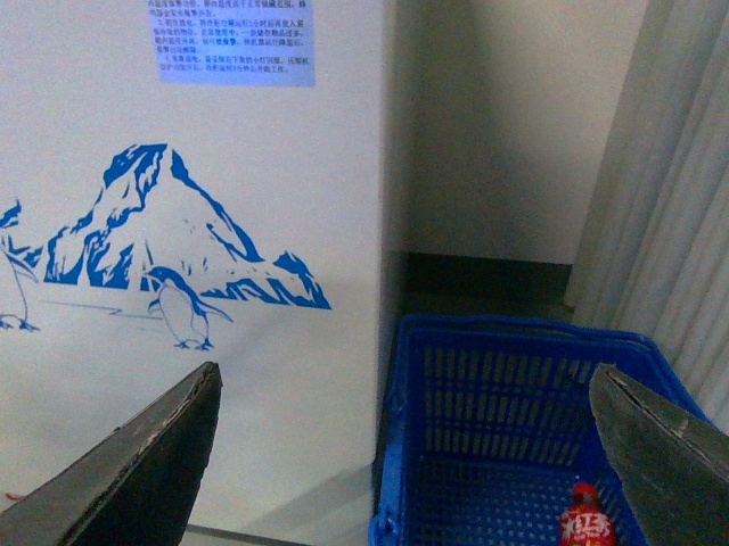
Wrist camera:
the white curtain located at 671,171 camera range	23.5 inches
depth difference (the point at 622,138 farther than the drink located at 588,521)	10.9 inches
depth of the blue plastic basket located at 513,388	24.7 inches
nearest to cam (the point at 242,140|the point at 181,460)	the point at 181,460
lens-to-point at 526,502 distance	25.2 inches
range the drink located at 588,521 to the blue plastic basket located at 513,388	7.3 inches
